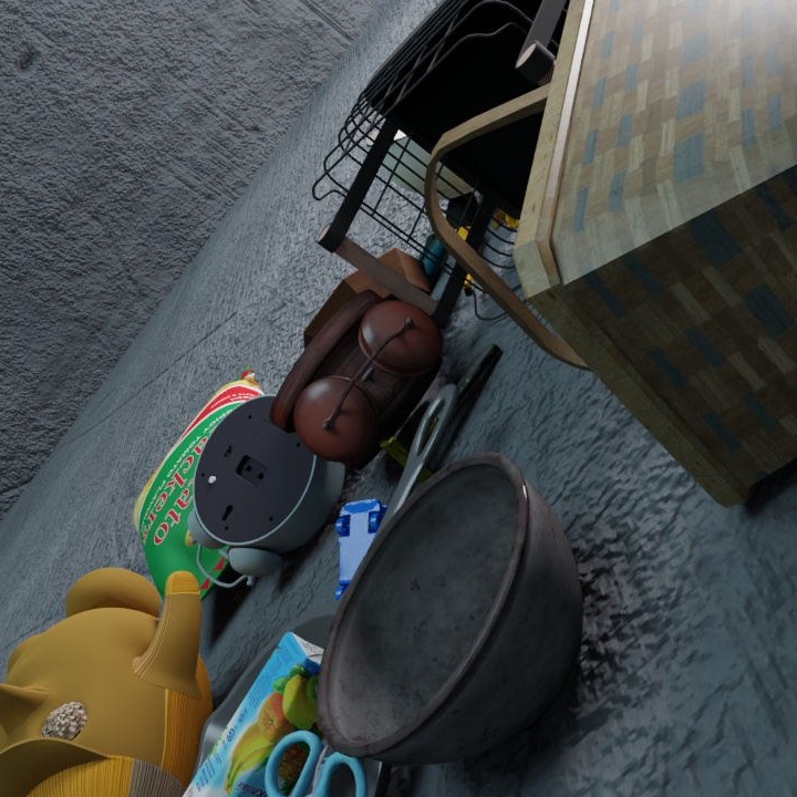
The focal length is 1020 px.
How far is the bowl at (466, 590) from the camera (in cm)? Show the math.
Opposite edges: (452, 461), (452, 762)
Actual size ≈ 13.5 cm
Size in the image = 762 - 461 = 301 px
Depth = focal length * actual size / size in the image = 1020 * 13.5 / 301 = 45.7 cm
